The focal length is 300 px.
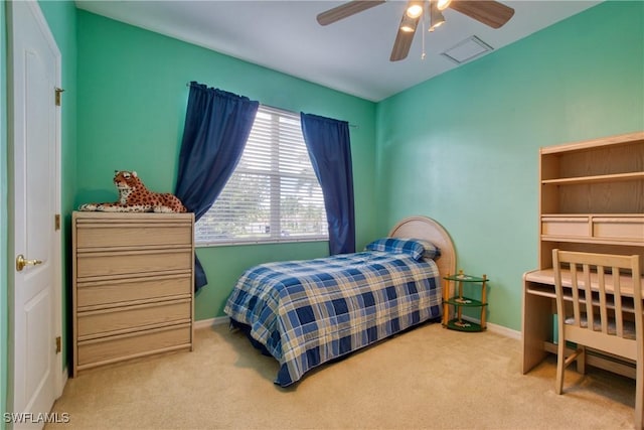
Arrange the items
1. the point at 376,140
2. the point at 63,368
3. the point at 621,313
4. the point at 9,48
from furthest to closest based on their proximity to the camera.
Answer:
the point at 376,140 > the point at 63,368 > the point at 621,313 > the point at 9,48

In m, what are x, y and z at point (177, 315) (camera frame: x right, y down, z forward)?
(-1.17, 0.82, 2.47)

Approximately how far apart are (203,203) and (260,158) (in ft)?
2.72

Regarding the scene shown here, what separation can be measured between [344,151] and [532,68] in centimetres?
209

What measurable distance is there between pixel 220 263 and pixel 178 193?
0.82 m

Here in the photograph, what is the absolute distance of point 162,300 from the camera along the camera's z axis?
94.2 inches

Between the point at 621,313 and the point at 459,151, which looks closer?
the point at 621,313

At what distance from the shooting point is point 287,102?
11.8 ft

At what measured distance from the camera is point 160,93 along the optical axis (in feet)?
9.33

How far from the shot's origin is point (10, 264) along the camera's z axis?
1211mm

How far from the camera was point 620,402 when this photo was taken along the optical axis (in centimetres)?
185

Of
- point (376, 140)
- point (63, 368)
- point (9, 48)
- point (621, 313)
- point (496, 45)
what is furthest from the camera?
point (376, 140)

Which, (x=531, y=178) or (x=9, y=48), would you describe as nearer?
(x=9, y=48)

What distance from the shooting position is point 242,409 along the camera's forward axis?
179cm

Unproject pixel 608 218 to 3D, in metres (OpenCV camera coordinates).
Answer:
(1.99, 0.02, 2.11)

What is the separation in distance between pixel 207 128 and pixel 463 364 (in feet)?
10.0

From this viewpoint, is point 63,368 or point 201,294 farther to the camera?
point 201,294

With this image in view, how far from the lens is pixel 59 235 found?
6.27ft

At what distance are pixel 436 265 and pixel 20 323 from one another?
332 cm

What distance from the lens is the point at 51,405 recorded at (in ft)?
5.77

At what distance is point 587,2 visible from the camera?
2.38 meters

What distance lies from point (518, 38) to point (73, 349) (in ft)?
14.7

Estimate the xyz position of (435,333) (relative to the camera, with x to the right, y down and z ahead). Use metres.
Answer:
(1.10, 1.15, 2.95)
